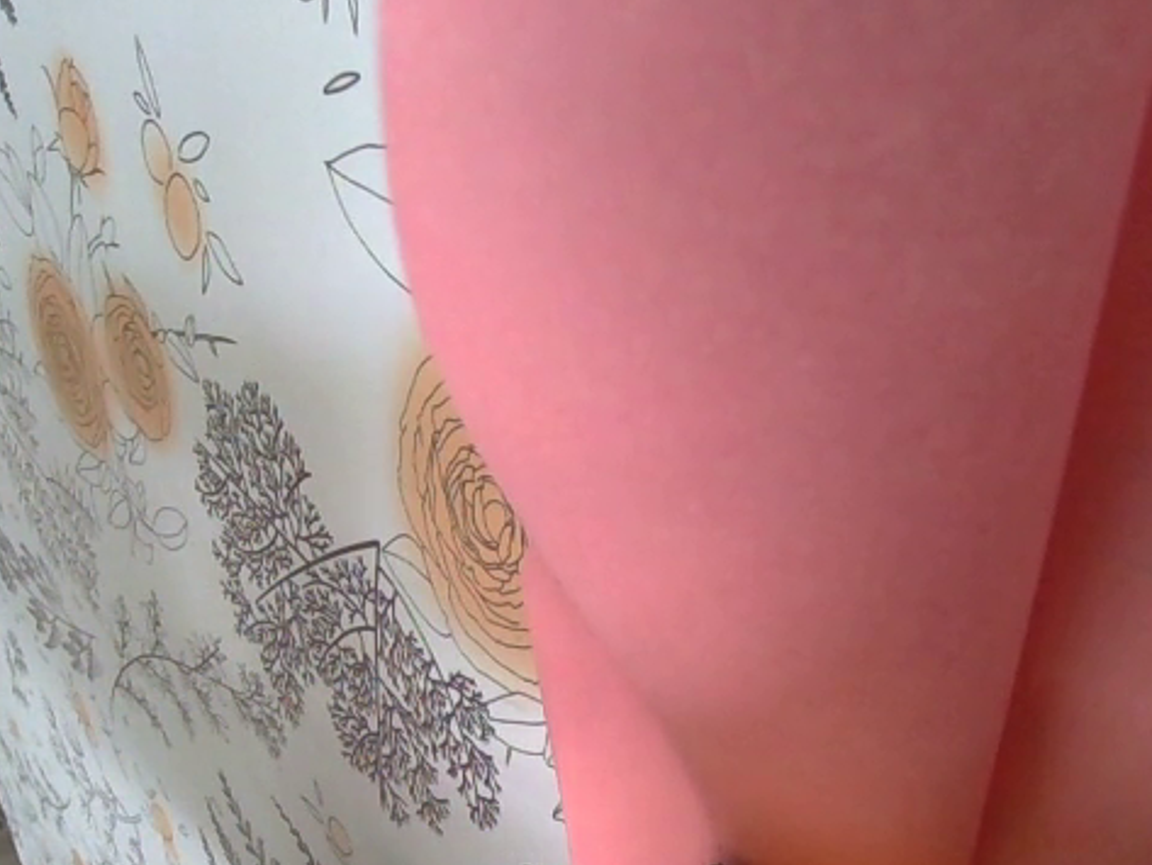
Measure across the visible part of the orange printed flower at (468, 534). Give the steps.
Physical span: about 3.8 cm
Edge pixels: (414, 378), (524, 691)
Apparent span = sqrt((524 - 414)^2 + (691 - 378)^2) = 332 px
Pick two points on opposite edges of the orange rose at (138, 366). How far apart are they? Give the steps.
Physical span: about 2.7 cm
Edge pixels: (113, 292), (163, 440)
Apparent span = sqrt((163 - 113)^2 + (440 - 292)^2) = 156 px
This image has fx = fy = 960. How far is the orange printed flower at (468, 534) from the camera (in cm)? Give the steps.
Distance from the camera = focal length * physical span / apparent span = 960 * 3.8 / 332 = 11.0 cm
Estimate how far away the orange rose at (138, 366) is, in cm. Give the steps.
Distance from the camera = focal length * physical span / apparent span = 960 * 2.7 / 156 = 16.6 cm
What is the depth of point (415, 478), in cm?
11.3
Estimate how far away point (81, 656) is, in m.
0.267
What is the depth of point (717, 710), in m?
0.085
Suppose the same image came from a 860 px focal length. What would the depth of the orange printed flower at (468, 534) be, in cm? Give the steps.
Distance from the camera = focal length * physical span / apparent span = 860 * 3.8 / 332 = 9.8 cm
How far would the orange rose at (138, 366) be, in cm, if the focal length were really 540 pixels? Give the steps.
Distance from the camera = focal length * physical span / apparent span = 540 * 2.7 / 156 = 9.3 cm
